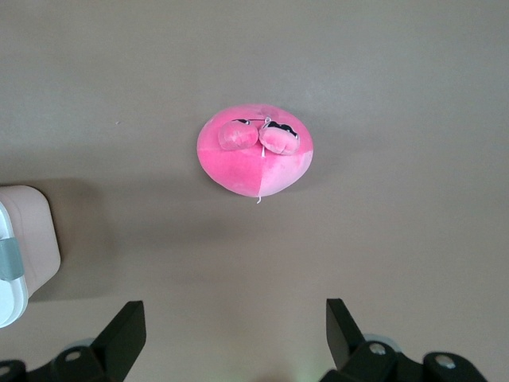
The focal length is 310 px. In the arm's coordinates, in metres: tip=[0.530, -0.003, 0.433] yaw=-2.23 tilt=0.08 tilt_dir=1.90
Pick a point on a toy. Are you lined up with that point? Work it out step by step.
Toy: pixel (254, 154)
Spot straight below the gripper: (256, 192)
Gap right in the picture: about 0.000 m
Gap up in the picture: about 0.061 m
Picture right, in the arm's axes = (cos(yaw), sin(yaw)) = (cos(-2.23), sin(-2.23)) = (-0.612, -0.790)
Picture up, in the arm's axes = (-sin(yaw), cos(yaw)) = (0.790, -0.612)
Move = gap right * picture right + gap up * picture up = 0.000 * (-0.612, -0.790) + 0.061 * (0.790, -0.612) = (0.048, -0.037) m
New position = tip + move = (0.530, -0.003) + (0.048, -0.037) = (0.578, -0.040) m
Length of the move = sqrt(0.048^2 + (-0.037)^2) = 0.061 m
Lined up (within 0.02 m)? 0.061 >= 0.02, so no
